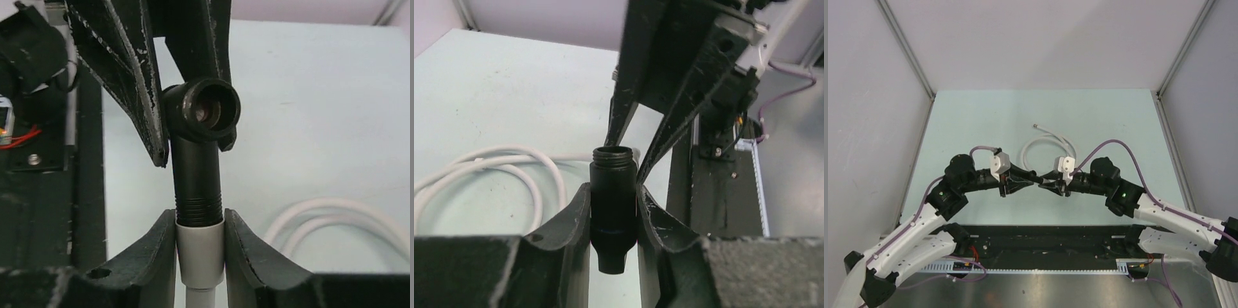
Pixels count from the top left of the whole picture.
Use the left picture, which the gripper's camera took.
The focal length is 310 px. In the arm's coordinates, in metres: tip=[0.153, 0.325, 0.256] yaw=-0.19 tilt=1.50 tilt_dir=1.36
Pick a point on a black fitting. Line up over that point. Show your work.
Black fitting: at (198, 167)
Going straight down, the gripper lands at: (201, 215)
Offset right in the image ≈ -0.007 m
Offset up in the image ≈ 0.001 m
Image right, in the arm's axes = (cos(yaw), sin(yaw)) = (cos(-0.19), sin(-0.19)) = (0.982, -0.189)
Image up, in the arm's axes = (-sin(yaw), cos(yaw)) = (0.189, 0.982)
Move = offset right · image right + offset up · image up = -0.007 · (0.982, -0.189) + 0.001 · (0.189, 0.982) = (-0.007, 0.002) m
New position = tip + move = (0.153, 0.325) + (-0.007, 0.002) = (0.146, 0.327) m
Length of the move = √((-0.007)² + 0.002²) = 0.007 m
Lined up already (within 0.02 m)? 0.007 < 0.02, so yes
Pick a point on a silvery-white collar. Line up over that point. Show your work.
Silvery-white collar: at (200, 246)
Going straight down, the gripper lands at: (201, 215)
Offset right in the image ≈ -0.003 m
Offset up in the image ≈ -0.022 m
Image right, in the arm's axes = (cos(yaw), sin(yaw)) = (cos(-0.19), sin(-0.19)) = (0.982, -0.189)
Image up, in the arm's axes = (-sin(yaw), cos(yaw)) = (0.189, 0.982)
Move = offset right · image right + offset up · image up = -0.003 · (0.982, -0.189) + (-0.022) · (0.189, 0.982) = (-0.007, -0.021) m
New position = tip + move = (0.153, 0.325) + (-0.007, -0.021) = (0.146, 0.304) m
Length of the move = √((-0.007)² + (-0.021)²) = 0.022 m
Lined up already (within 0.02 m)? 0.022 ≥ 0.02, so no
